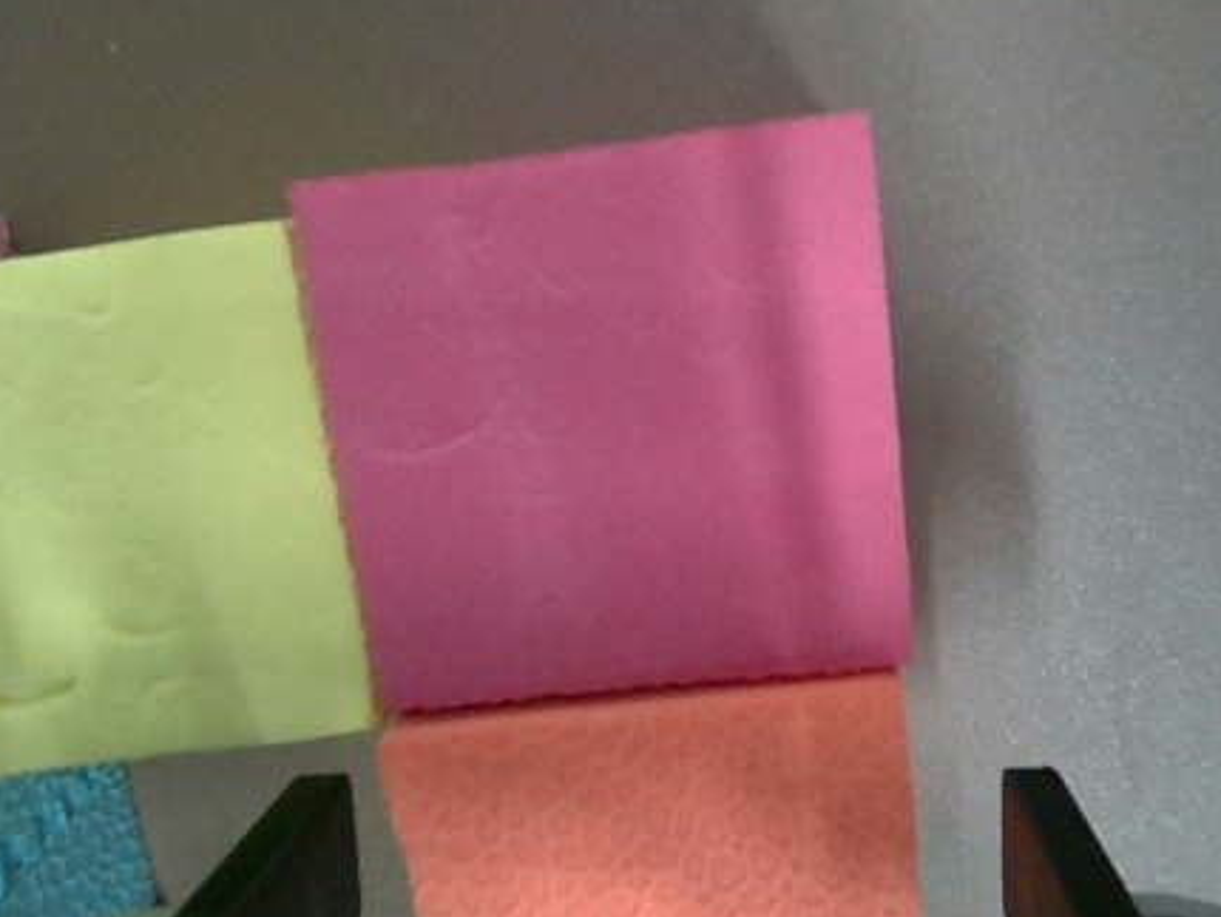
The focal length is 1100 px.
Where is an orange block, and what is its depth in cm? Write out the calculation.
Position in the image: (663, 867)
Edge pixels: (415, 915), (915, 866)
Size in pixels = sqrt((915 - 415)^2 + (915 - 866)^2) = 502 px
True size: about 5.7 cm
Depth = focal length * true size / size in pixels = 1100 * 5.7 / 502 = 12.5 cm
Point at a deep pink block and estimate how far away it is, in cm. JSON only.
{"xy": [603, 413], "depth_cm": 11.4}
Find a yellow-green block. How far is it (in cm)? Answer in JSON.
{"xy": [89, 509], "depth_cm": 12.0}
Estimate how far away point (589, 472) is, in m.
0.115
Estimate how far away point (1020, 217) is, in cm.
16.9
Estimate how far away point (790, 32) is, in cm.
16.6
